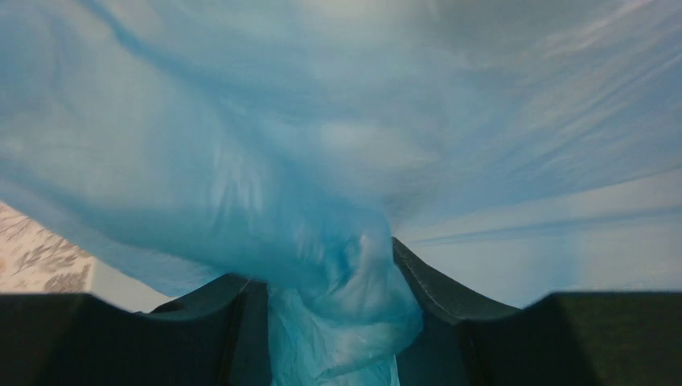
Say the depth of the spot at pixel (35, 243).
Answer: The camera is 380 mm from the spot at pixel (35, 243).
Okay, the spot at pixel (2, 227) versus the spot at pixel (420, 326): which one's closer to the camera?
Answer: The spot at pixel (420, 326) is in front.
Based on this photo, what's the distance between the spot at pixel (2, 227) and the spot at pixel (242, 309)?
Answer: About 463 mm, straight-line.
What's the distance to the spot at pixel (242, 309) from the camera position?
Answer: That's 79 mm.
